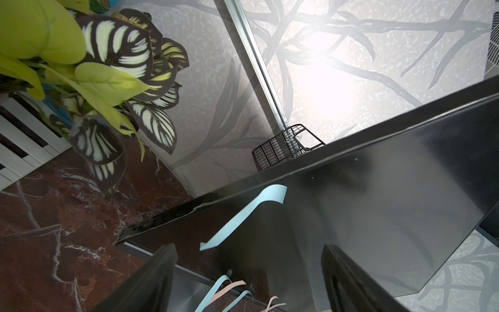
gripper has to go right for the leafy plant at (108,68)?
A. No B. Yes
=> A
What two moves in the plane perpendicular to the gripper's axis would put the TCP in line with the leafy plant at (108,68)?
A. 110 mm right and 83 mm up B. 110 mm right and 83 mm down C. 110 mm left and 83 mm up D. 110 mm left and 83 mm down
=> C
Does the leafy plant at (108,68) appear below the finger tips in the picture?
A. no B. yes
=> A
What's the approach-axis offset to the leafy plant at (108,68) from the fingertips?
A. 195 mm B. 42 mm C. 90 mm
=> C
